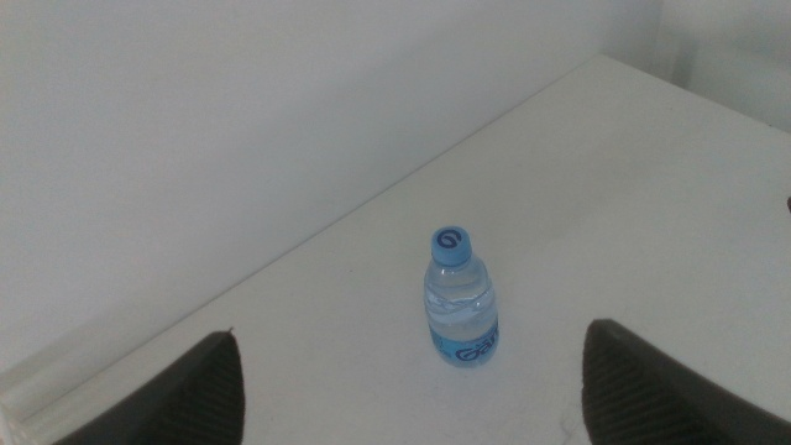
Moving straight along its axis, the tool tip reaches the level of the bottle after 0.310 m.
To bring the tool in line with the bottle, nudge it right.
